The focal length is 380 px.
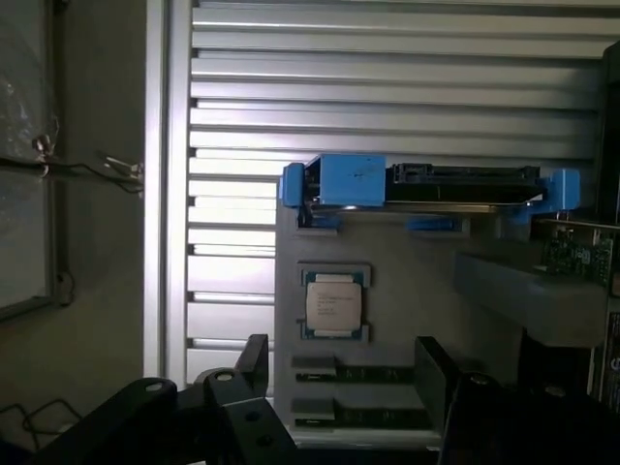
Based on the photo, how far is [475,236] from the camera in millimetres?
302

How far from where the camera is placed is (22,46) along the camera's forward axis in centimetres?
99.5

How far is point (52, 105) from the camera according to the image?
1.025m

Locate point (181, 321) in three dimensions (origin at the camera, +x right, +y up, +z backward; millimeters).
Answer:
(-107, -70, -319)

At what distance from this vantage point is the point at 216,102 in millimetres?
311

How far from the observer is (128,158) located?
109.1 cm

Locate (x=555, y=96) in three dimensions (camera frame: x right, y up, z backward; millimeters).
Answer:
(198, 113, -303)

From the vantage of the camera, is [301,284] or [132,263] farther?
[132,263]

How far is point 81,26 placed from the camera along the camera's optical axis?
3.549 ft

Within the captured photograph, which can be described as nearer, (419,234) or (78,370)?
(419,234)

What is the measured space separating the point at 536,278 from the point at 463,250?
4.73 inches

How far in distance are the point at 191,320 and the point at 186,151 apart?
0.140m

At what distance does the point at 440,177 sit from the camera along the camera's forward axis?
15.5 centimetres

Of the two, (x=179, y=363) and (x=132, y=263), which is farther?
(x=132, y=263)

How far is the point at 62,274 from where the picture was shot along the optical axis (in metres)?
1.137

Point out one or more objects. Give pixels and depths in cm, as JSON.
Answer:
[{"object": "cpu", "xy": [333, 302], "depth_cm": 29.5}, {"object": "hard drive", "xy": [426, 184], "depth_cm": 15.6}]

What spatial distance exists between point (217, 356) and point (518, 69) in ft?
1.115

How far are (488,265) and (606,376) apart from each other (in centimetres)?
15.9
